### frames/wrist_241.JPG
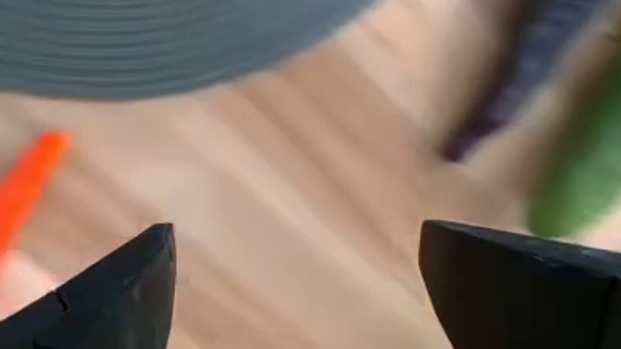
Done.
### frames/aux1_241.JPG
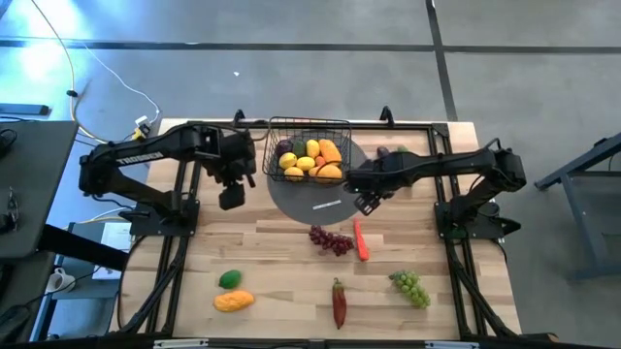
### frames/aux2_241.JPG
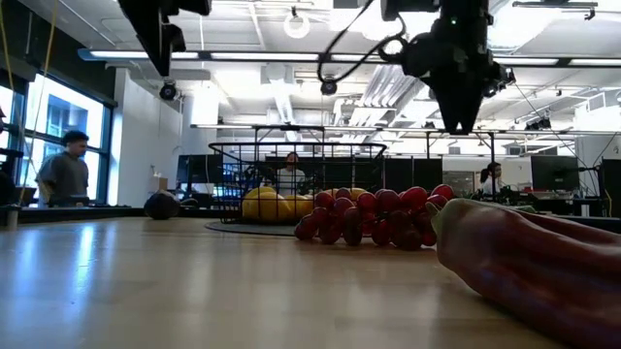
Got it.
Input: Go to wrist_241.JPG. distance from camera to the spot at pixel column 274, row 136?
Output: about 24.3 cm
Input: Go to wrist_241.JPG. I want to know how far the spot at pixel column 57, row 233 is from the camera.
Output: about 22.4 cm
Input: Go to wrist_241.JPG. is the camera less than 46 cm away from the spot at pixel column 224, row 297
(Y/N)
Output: Y
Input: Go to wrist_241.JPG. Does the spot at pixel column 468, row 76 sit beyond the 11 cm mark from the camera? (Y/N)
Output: Y
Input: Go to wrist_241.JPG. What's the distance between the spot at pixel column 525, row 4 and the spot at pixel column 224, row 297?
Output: about 20.2 cm
